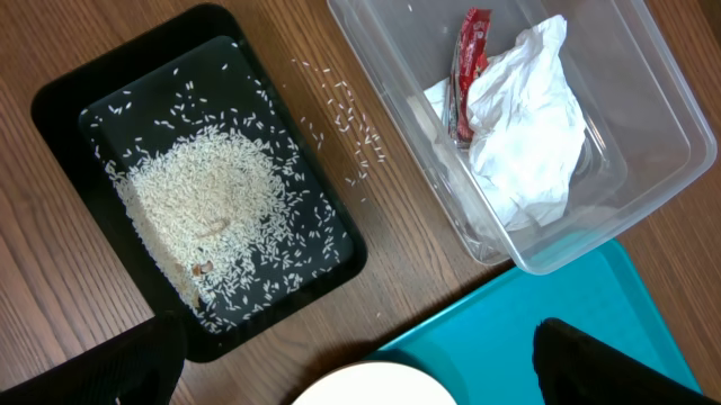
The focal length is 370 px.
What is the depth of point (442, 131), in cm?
28.8
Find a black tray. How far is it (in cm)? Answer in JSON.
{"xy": [192, 43], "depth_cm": 34.0}
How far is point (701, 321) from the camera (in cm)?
39.9
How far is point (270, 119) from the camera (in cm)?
35.0
